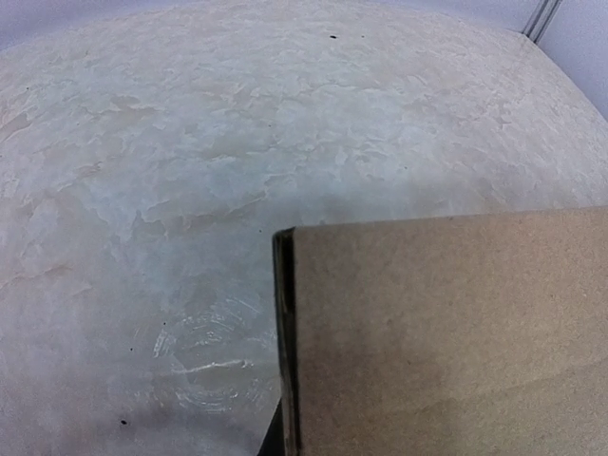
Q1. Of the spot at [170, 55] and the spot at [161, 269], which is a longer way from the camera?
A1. That's the spot at [170, 55].

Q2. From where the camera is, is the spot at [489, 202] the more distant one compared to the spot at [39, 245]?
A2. yes

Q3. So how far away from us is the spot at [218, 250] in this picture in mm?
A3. 179 millimeters from the camera.

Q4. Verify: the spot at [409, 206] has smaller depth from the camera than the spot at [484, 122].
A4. yes

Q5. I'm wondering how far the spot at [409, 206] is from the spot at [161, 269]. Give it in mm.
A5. Approximately 156 millimeters.

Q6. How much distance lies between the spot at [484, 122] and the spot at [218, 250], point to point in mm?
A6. ~267 millimeters

